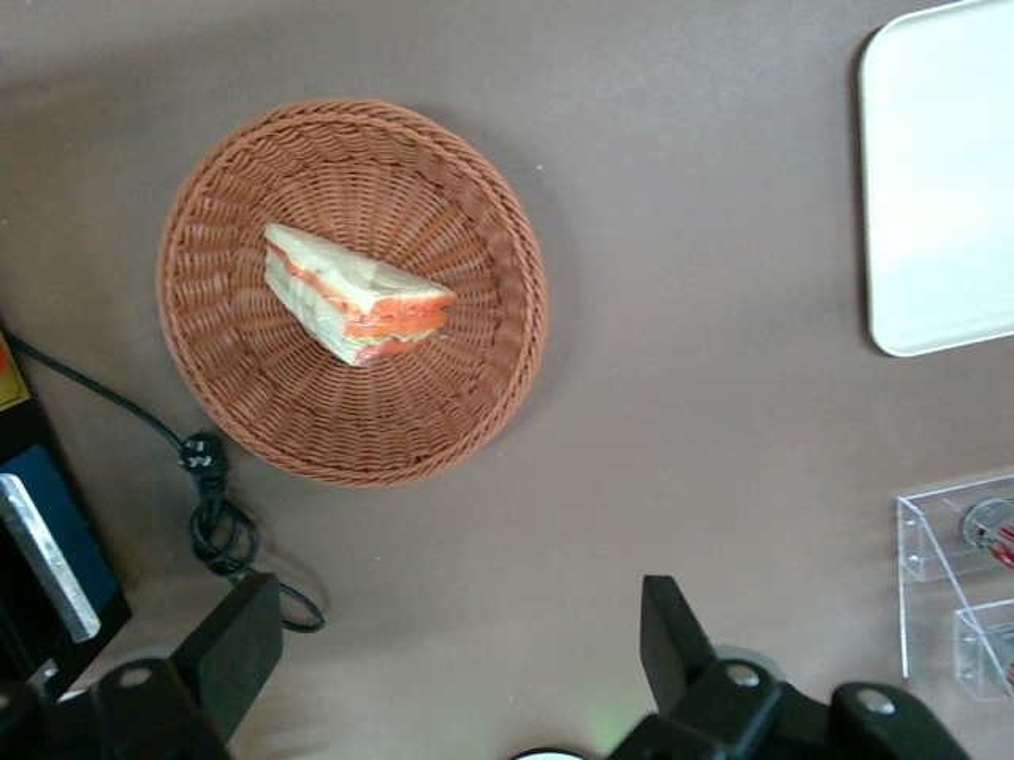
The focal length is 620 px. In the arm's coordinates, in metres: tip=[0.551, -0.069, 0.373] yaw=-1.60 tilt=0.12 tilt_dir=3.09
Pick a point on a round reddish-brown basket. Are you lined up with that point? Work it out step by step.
Round reddish-brown basket: at (507, 364)
Going straight down, the gripper lands at: (494, 330)
Gap right in the image ≈ 0.011 m
Gap up in the image ≈ -0.024 m
Image right, in the arm's axes = (cos(yaw), sin(yaw)) = (cos(-1.60), sin(-1.60)) = (-0.029, -1.000)
Image up, in the arm's axes = (-sin(yaw), cos(yaw)) = (1.000, -0.029)
Move = gap right × image right + gap up × image up = 0.011 × (-0.029, -1.000) + (-0.024) × (1.000, -0.029) = (-0.024, -0.010) m
New position = tip + move = (0.551, -0.069) + (-0.024, -0.010) = (0.527, -0.079) m
Length of the move = √((-0.024)² + (-0.010)²) = 0.026 m
Lined up (within 0.02 m)? 0.026 ≥ 0.02, so no
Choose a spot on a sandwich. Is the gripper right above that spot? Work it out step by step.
Sandwich: at (357, 293)
Going straight down, the gripper lands at: (494, 330)
Gap right in the image ≈ -0.086 m
Gap up in the image ≈ 0.044 m
Image right, in the arm's axes = (cos(yaw), sin(yaw)) = (cos(-1.60), sin(-1.60)) = (-0.029, -1.000)
Image up, in the arm's axes = (-sin(yaw), cos(yaw)) = (1.000, -0.029)
Move = gap right × image right + gap up × image up = -0.086 × (-0.029, -1.000) + 0.044 × (1.000, -0.029) = (0.046, 0.085) m
New position = tip + move = (0.551, -0.069) + (0.046, 0.085) = (0.597, 0.016) m
Length of the move = √(0.046² + 0.085²) = 0.097 m
Lined up (within 0.02 m)? 0.097 ≥ 0.02, so no
